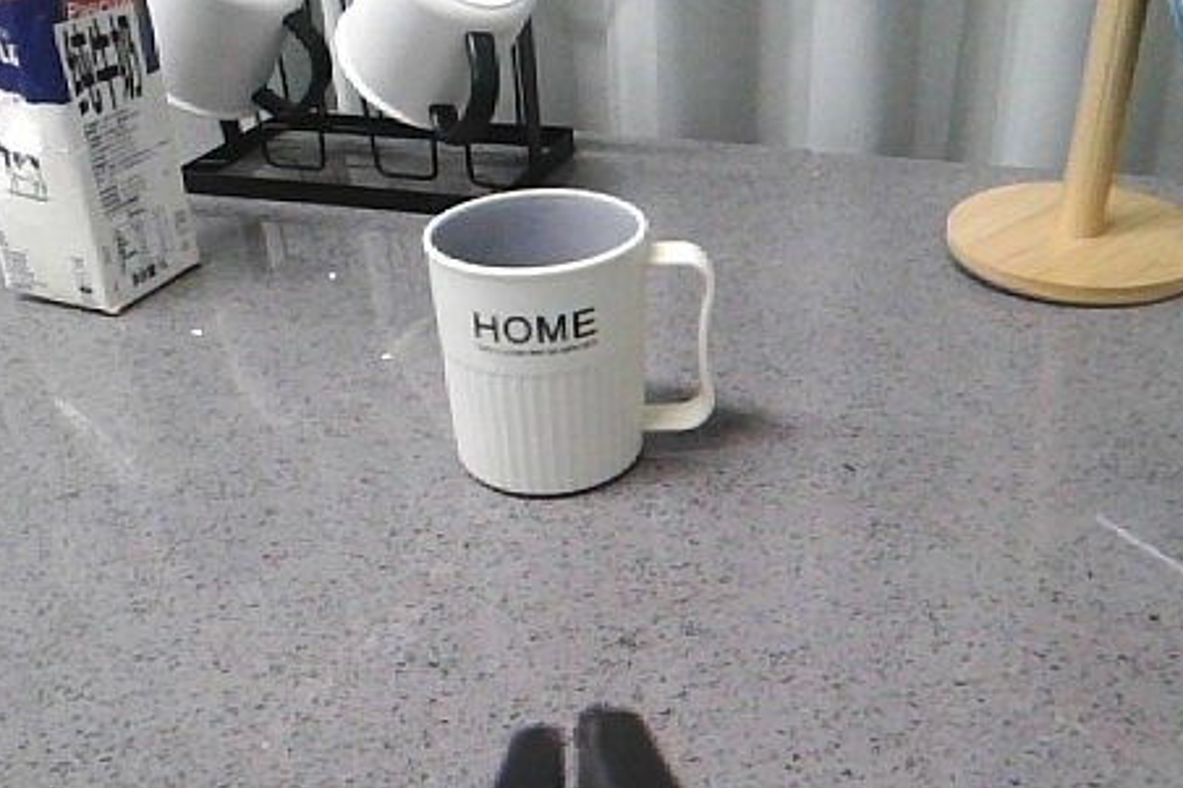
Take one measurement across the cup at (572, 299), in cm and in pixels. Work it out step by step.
True span ≈ 11.0 cm
Edges: (555, 190), (603, 482)
Span in the image = √((603 − 555)² + (482 − 190)²) = 296 px
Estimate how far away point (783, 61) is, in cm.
77.9
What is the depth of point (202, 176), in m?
0.815
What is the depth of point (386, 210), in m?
0.764
